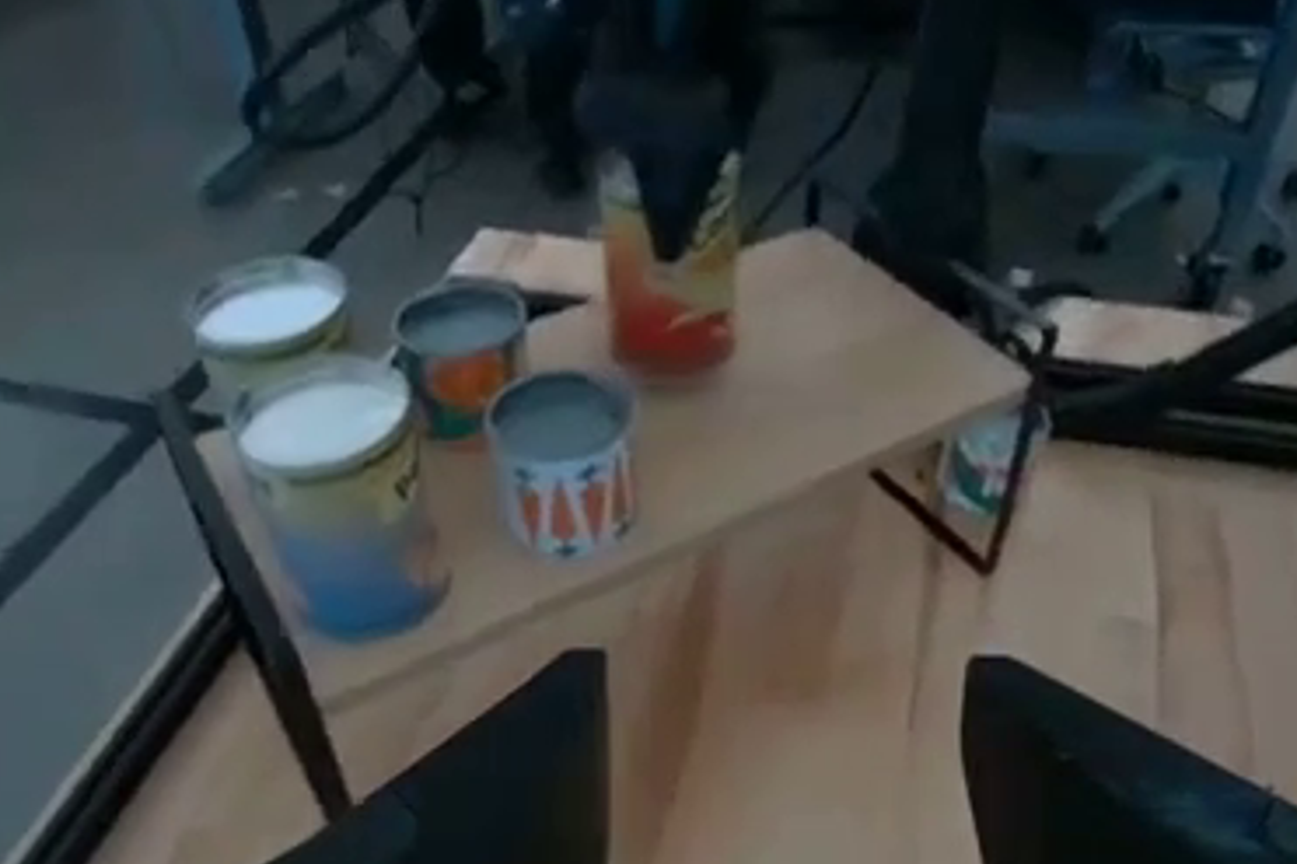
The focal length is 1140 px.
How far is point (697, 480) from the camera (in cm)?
54.8
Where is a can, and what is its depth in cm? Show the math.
Pixel: (323, 425)
Edge pixels: (306, 372), (399, 632)
Span in pixels = sqrt((399 - 306)^2 + (632 - 372)^2) = 276 px
Real span: about 11.1 cm
Depth = focal length * real span / span in pixels = 1140 * 11.1 / 276 = 45.8 cm
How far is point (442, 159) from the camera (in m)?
2.987
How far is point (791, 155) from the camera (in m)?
2.825
